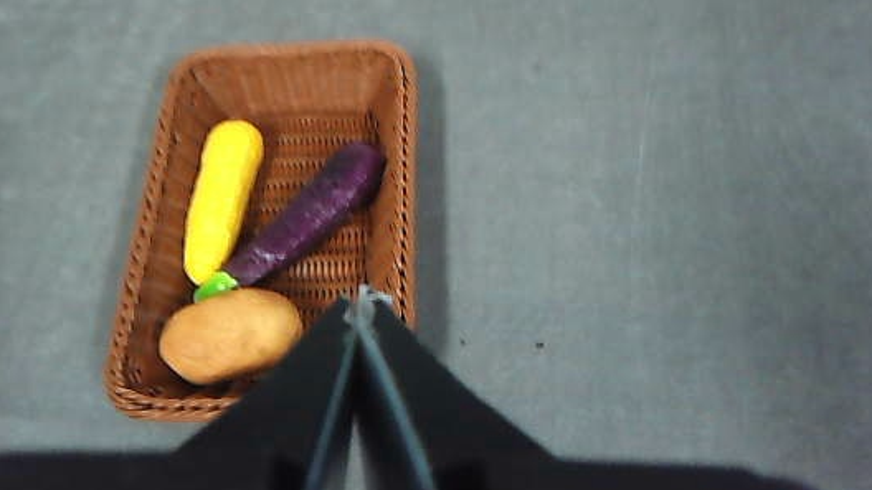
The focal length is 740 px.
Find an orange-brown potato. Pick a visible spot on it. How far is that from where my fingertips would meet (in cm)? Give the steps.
Where the fingertips would meet: pixel (372, 347), depth ≈ 12.3 cm
Orange-brown potato: pixel (232, 337), depth ≈ 46.2 cm
Ahead = object depth - fingertip depth = 46.2 - 12.3 = 33.9 cm
Right of the fingertips ≈ -8.5 cm
Down from the fingertips ≈ 7.5 cm
Straight-line distance = √(ahead² + right² + down²) = √(33.9² + (-8.5)² + 7.5²) = 35.7 cm
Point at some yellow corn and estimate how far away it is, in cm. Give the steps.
Location: (225, 198)
Edges: (194, 283), (242, 121)
Apparent span = √((242 - 194)² + (283 - 121)²) = 169 px
Actual span ≈ 12.7 cm
Distance from the camera = focal length × actual span / apparent span = 740 × 12.7 / 169 = 55.6 cm
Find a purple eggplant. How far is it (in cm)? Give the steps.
Location: (306, 218)
Edges: (243, 284), (377, 152)
Apparent span = √((377 - 243)² + (284 - 152)²) = 188 px
Actual span ≈ 13.5 cm
Distance from the camera = focal length × actual span / apparent span = 740 × 13.5 / 188 = 53.1 cm
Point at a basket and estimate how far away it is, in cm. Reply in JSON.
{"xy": [387, 131], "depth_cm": 56.9}
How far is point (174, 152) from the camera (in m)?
0.551
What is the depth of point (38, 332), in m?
0.548
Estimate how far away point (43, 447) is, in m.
0.506
